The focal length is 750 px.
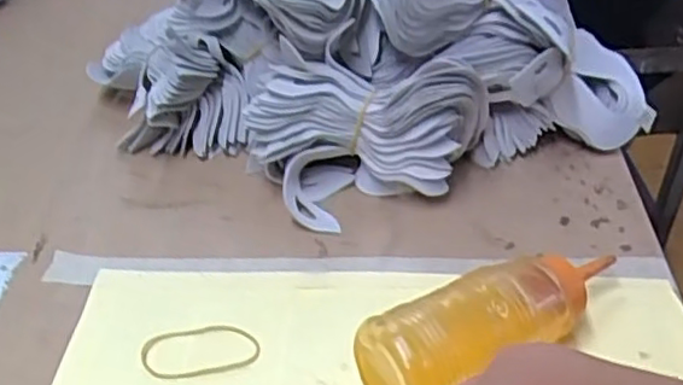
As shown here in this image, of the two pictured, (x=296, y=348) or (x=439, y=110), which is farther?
(x=439, y=110)

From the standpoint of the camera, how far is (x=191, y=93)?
1.589 ft

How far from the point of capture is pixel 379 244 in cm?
43.8

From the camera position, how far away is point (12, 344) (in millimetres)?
383

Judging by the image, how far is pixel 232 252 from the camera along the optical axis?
1.426ft

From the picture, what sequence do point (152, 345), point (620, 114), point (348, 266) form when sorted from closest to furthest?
1. point (152, 345)
2. point (348, 266)
3. point (620, 114)

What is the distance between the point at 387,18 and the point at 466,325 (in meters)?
0.209

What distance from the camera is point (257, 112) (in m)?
0.456

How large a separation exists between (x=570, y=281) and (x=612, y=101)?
0.556ft

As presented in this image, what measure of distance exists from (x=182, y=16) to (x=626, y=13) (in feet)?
2.608

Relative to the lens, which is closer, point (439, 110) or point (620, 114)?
point (439, 110)

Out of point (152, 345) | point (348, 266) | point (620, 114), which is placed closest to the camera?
point (152, 345)

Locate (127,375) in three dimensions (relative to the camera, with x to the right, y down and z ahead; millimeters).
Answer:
(-106, 90, 365)

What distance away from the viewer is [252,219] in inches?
17.96

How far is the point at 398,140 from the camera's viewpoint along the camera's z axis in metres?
0.446

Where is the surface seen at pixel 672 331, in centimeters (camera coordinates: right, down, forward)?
(16.5, 6.9, 38.4)

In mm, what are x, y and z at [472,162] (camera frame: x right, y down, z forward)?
(84, -19, 492)

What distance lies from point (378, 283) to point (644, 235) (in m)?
0.156

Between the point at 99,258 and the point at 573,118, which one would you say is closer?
the point at 99,258

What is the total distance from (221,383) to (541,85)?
266 mm

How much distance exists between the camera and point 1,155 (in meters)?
0.508

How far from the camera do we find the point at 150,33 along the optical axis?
54.1cm

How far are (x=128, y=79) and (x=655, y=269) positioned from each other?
364mm
